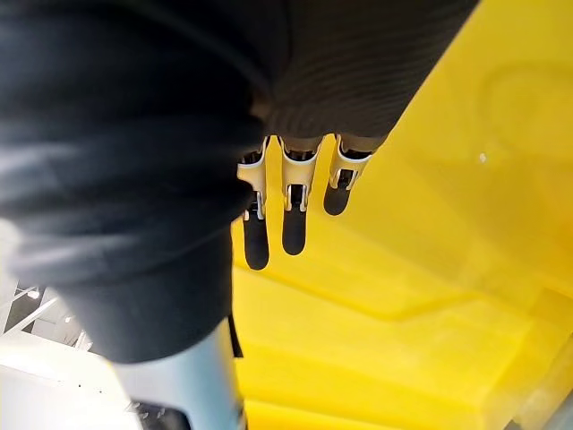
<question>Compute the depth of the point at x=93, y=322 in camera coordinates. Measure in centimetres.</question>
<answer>Relative to the camera, the point at x=93, y=322 sits at a depth of 5.6cm.</answer>
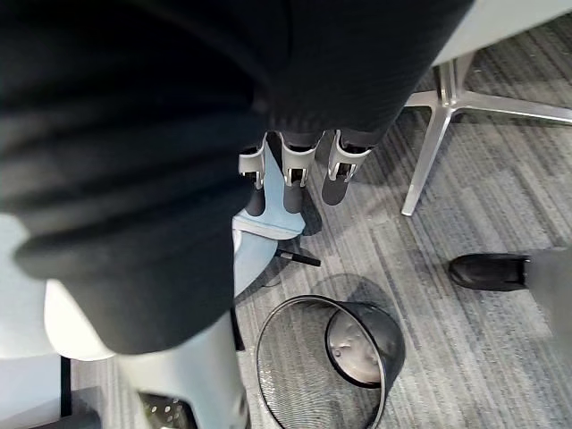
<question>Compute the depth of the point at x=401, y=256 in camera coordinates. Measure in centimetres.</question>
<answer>Relative to the camera, the point at x=401, y=256 sits at a depth of 59.3cm.</answer>
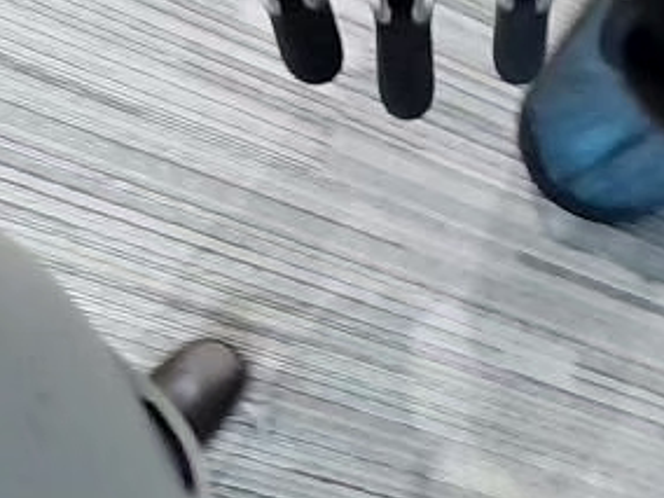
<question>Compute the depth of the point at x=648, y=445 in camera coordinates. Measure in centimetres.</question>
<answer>Relative to the camera, the point at x=648, y=445 sits at a depth of 58.9cm.</answer>
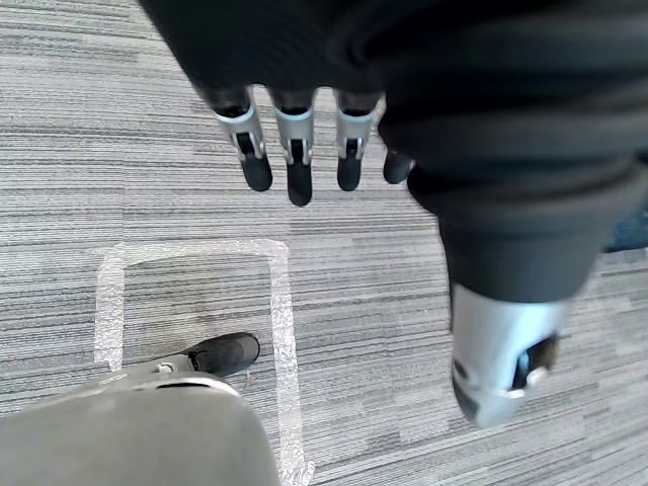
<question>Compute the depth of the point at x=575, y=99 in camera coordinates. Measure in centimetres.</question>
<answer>Relative to the camera, the point at x=575, y=99 sits at a depth of 3.7cm.</answer>
